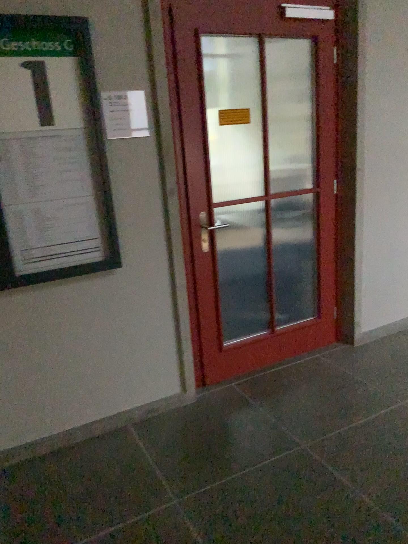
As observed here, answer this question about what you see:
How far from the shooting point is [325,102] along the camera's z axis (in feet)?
9.14

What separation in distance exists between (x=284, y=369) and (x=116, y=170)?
64.5 inches

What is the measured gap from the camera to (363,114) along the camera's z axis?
2873mm

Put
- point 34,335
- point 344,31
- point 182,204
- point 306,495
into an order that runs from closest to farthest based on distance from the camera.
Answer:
point 306,495, point 34,335, point 182,204, point 344,31

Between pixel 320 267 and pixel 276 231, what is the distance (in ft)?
3.26

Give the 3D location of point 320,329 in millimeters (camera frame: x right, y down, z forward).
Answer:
(815, 438, 3117)

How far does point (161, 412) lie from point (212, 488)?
646 mm

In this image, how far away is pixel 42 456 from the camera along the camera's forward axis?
222cm

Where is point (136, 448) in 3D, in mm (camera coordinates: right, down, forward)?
(-333, 906, 2238)

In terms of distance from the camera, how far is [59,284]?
2.19 m

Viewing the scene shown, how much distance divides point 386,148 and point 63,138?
198cm

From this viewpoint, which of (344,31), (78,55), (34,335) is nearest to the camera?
(78,55)

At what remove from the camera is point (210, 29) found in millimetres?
2322

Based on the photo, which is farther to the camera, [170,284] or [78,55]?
[170,284]

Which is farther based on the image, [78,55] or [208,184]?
[208,184]

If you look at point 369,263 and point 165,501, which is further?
point 369,263

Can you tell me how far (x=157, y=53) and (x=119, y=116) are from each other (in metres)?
0.38

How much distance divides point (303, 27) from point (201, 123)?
0.85 meters

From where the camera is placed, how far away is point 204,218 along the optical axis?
256 centimetres

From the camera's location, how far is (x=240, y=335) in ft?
9.47

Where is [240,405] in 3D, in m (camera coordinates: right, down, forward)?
(0.21, 0.79, 2.55)

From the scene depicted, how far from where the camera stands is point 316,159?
291cm

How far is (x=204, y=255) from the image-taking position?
258 centimetres
